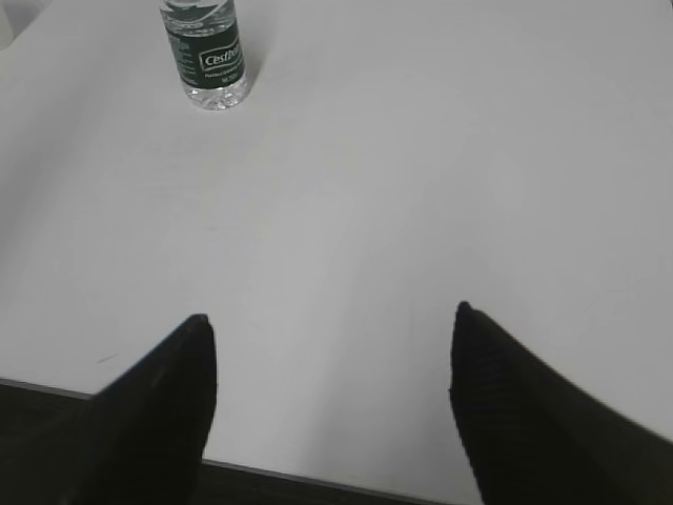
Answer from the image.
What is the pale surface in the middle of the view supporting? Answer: A clear plastic bottle is standing on the white tabletop.
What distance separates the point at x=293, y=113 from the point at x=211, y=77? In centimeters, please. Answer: 8.1
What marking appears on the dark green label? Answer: The label has pale lettering, including a brand name inside an outlined box.
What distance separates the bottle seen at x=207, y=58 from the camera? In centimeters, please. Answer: 44.1
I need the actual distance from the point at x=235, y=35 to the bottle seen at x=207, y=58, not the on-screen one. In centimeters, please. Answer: 3.1
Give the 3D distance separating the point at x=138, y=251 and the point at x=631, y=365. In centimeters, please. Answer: 36.2
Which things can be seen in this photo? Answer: A labelled plastic bottle, a white table, two dark gripper fingers and part of a white object in the top left corner are in view.
